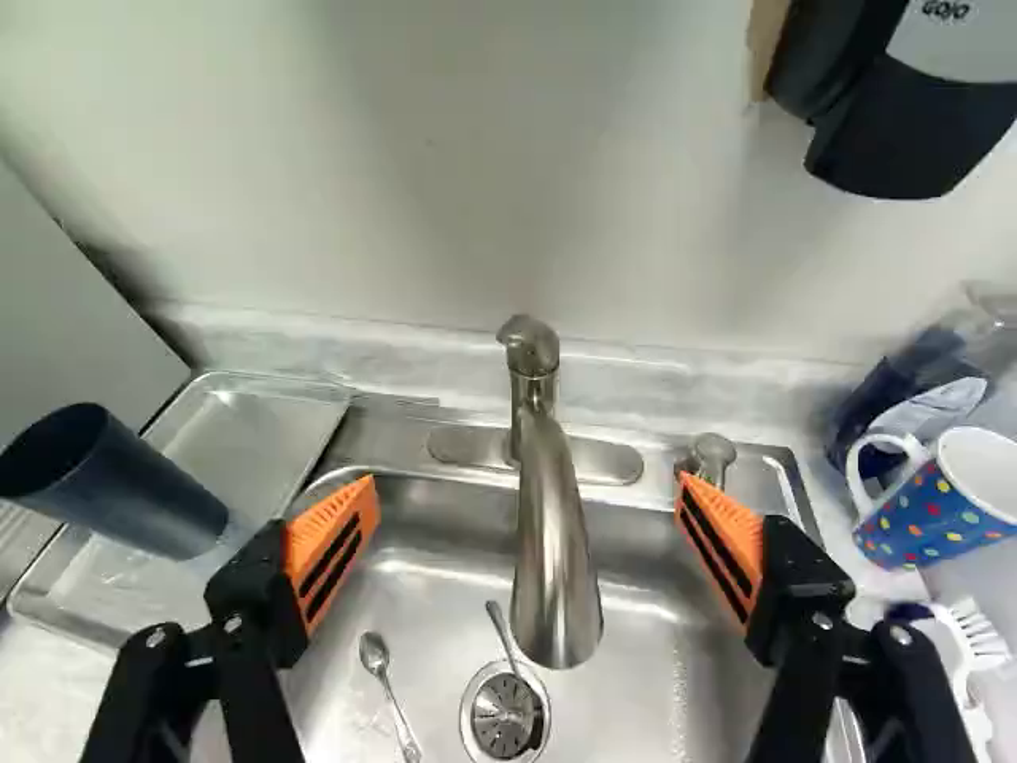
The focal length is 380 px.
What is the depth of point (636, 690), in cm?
48.2
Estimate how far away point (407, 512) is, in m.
0.517
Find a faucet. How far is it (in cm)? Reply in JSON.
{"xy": [556, 615], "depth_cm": 19.0}
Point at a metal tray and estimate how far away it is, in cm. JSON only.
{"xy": [248, 433], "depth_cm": 49.9}
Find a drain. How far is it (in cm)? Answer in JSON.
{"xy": [502, 708], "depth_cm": 48.4}
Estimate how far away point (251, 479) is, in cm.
45.3
